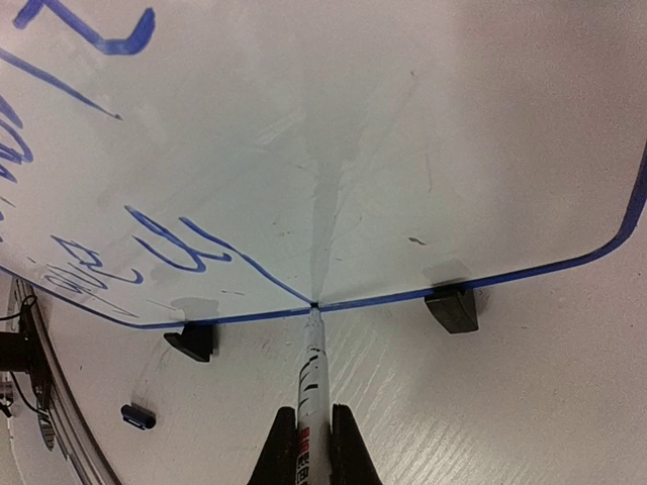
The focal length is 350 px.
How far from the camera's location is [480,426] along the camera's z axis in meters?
0.125

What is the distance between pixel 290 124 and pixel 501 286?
4.57 inches

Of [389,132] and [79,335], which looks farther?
[79,335]

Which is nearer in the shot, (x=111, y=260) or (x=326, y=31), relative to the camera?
(x=326, y=31)

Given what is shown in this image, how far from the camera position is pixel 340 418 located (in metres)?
0.083

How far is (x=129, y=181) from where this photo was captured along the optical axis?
0.267 ft

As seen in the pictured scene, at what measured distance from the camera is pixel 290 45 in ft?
0.159

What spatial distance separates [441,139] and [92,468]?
443mm

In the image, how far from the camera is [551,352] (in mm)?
117

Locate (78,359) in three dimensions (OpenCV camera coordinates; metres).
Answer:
(-0.284, 0.137, 0.335)

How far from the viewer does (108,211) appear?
9.5cm

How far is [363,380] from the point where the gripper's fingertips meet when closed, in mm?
69

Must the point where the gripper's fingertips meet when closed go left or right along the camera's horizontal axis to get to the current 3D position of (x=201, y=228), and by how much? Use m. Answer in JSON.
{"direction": "left", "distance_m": 0.037}

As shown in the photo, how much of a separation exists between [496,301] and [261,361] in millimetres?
130

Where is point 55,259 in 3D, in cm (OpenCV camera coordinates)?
(-12.4, 0.7, 13.4)

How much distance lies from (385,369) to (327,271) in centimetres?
6.6

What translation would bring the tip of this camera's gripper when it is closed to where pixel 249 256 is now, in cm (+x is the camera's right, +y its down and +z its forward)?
(-2.5, -4.7, 2.0)

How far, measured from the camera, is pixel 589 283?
112 millimetres

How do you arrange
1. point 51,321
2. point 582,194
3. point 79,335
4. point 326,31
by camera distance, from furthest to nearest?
1. point 51,321
2. point 79,335
3. point 582,194
4. point 326,31

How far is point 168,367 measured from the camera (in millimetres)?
235

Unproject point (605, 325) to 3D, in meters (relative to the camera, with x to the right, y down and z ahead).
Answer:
(0.118, 0.033, 0.106)

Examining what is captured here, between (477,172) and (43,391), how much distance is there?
1.831 ft

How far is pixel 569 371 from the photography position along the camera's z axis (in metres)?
0.111

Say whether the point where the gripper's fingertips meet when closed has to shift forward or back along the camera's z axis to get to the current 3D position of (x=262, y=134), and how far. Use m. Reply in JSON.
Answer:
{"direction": "back", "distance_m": 0.028}

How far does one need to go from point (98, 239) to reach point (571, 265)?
174mm

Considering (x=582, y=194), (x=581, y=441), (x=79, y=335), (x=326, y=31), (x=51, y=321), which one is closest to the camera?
(x=326, y=31)

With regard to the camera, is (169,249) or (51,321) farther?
(51,321)
